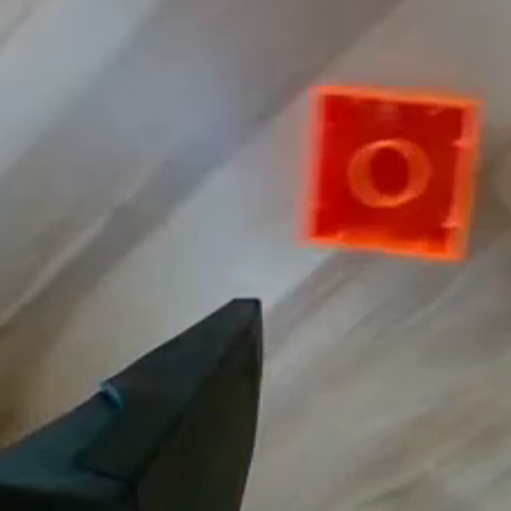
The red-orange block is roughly 3.2 centimetres across.
